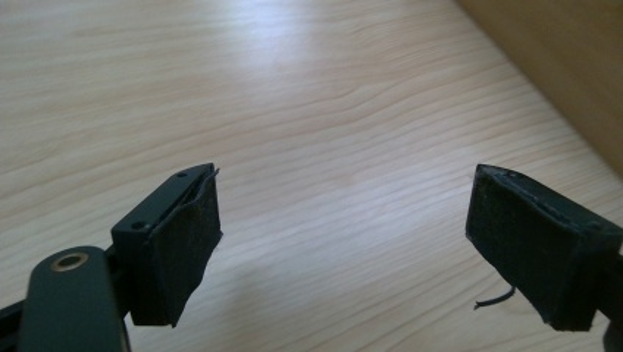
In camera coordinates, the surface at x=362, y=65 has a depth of 8 inches.
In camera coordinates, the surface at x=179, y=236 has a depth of 3 inches.
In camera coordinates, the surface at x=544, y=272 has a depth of 3 inches.
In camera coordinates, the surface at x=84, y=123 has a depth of 7 inches.
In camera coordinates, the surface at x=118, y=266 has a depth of 3 inches.
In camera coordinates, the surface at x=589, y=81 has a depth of 7 inches.
